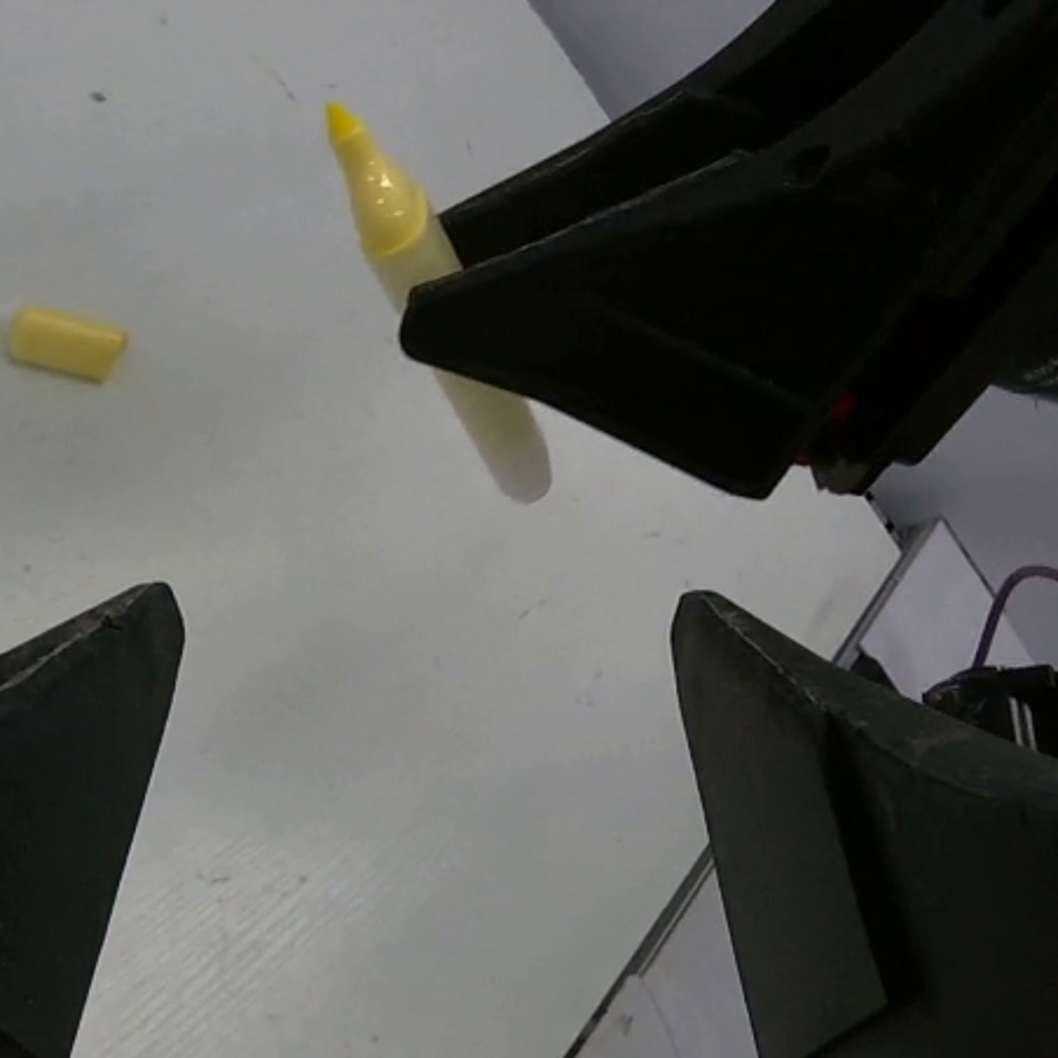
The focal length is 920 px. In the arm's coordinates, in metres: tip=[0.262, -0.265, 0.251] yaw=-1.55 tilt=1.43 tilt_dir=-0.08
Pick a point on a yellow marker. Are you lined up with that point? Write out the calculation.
Yellow marker: pixel (47, 338)
Spot straight below the gripper: (66, 823)
Gap right in the image ≈ -0.049 m
Gap up in the image ≈ 0.178 m
Image right, in the arm's axes = (cos(yaw), sin(yaw)) = (cos(-1.55), sin(-1.55)) = (0.021, -1.000)
Image up, in the arm's axes = (-sin(yaw), cos(yaw)) = (1.000, 0.021)
Move = gap right · image right + gap up · image up = -0.049 · (0.021, -1.000) + 0.178 · (1.000, 0.021) = (0.177, 0.053) m
Target = tip + move = (0.262, -0.265) + (0.177, 0.053) = (0.439, -0.212) m
Length of the move = √(0.177² + 0.053²) = 0.185 m
Lined up (within 0.02 m)? 0.185 ≥ 0.02, so no
